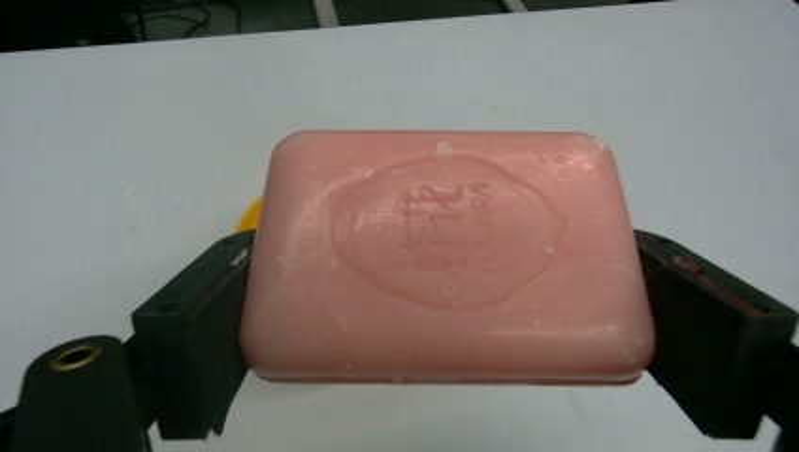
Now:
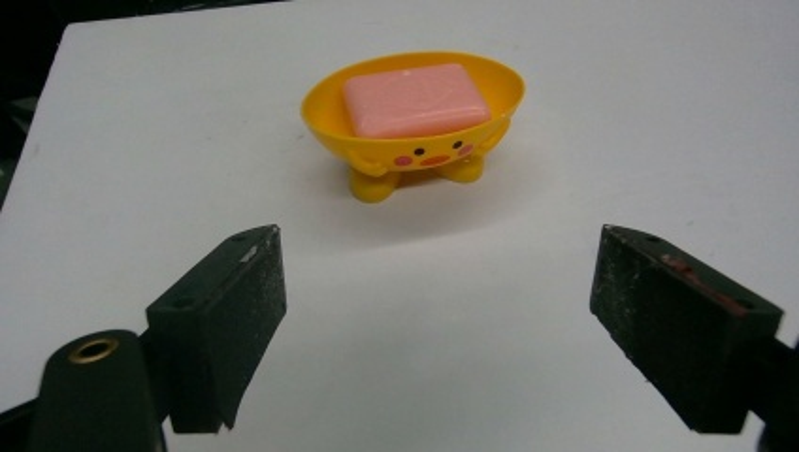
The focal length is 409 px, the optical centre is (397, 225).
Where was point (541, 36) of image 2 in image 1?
[523, 95]
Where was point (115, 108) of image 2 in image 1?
[18, 182]
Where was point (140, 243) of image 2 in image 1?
hidden
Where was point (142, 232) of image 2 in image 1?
hidden
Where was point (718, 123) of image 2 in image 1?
[704, 215]
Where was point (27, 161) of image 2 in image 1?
out of view
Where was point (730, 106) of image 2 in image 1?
[716, 193]
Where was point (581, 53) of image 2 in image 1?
[565, 119]
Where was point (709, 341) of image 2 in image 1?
on the gripper
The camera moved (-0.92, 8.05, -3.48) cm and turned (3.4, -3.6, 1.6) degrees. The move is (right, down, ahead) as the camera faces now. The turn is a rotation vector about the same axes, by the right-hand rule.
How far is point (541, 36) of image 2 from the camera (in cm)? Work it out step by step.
Same point in image 1: (523, 95)
Lens distortion: small
With the camera's turn undone = (523, 95) rotated by (-3.4, 3.6, -1.6) degrees = (546, 115)
Disparity in y = 115 - 36 = 79 px
Pixels from centre = 115 - 225 = -110 px
Depth = (focal length * move down - pixels from centre * move ahead) / disparity = (409 * 8.05 - (-110) * (-3.48)) / 79 = (3292.45 - 382.8) / 79 = 2909.65 / 79 = 36.8 cm
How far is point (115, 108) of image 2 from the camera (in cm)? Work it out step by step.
Same point in image 1: (18, 182)
Lens distortion: small
With the camera's turn undone = (18, 182) rotated by (-3.4, 3.6, -1.6) degrees = (64, 218)
Disparity in y = 218 - 108 = 110 px
Pixels from centre = 218 - 225 = -7 px
Depth = (focal length * move down - pixels from centre * move ahead) / disparity = (409 * 8.05 - (-7) * (-3.48)) / 110 = (3292.45 - 24.36) / 110 = 3268.09 / 110 = 29.7 cm
